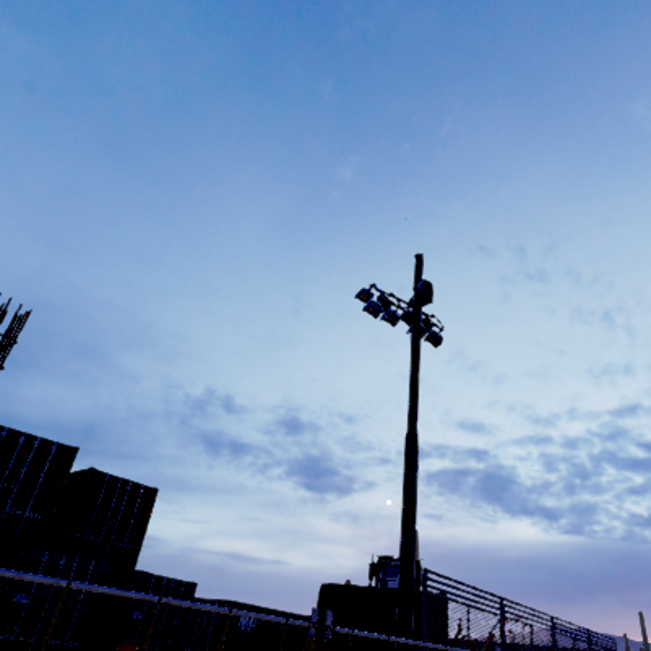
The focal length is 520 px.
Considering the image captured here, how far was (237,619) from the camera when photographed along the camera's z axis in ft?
72.6

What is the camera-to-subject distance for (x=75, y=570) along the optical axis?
45.6ft

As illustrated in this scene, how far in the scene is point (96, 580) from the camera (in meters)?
14.2

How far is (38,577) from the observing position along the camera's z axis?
2.91m

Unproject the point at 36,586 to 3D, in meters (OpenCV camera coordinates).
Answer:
(-6.84, 6.33, 13.15)

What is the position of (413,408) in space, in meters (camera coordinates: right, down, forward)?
(2.28, 2.12, 12.93)

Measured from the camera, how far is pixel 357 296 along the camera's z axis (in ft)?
49.3

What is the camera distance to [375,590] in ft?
47.7

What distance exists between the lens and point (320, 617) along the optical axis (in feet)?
48.8

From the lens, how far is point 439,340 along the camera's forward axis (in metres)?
15.1

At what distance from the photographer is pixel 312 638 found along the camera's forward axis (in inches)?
171
